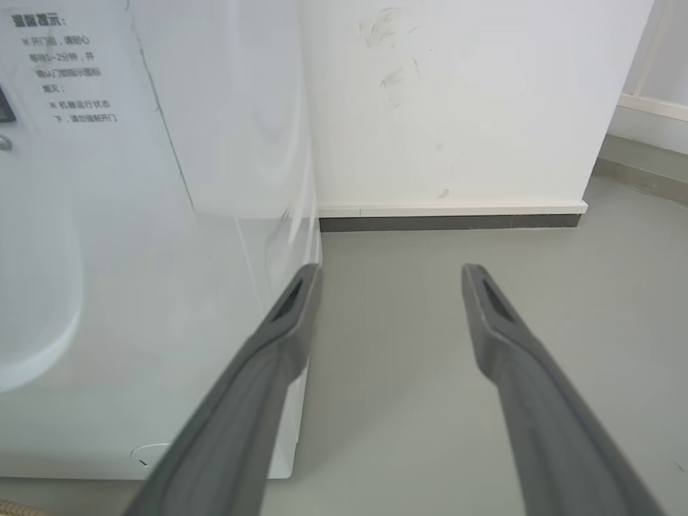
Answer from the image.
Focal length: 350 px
Out of pixel (x=226, y=446) and the white wall at (x=467, y=94), which is closer in?
(A) pixel (x=226, y=446)
(B) the white wall at (x=467, y=94)
Answer: (A) pixel (x=226, y=446)
Is the separation between pixel (x=625, y=178) and the camera under 40 cm?
(A) No
(B) Yes
Answer: (A) No
Estimate how far the white wall at (x=467, y=94) lies from pixel (x=92, y=202) in the physical scene.
(A) 102.4 cm
(B) 35.6 cm
(C) 50.6 cm
(D) 72.0 cm
Answer: (D) 72.0 cm
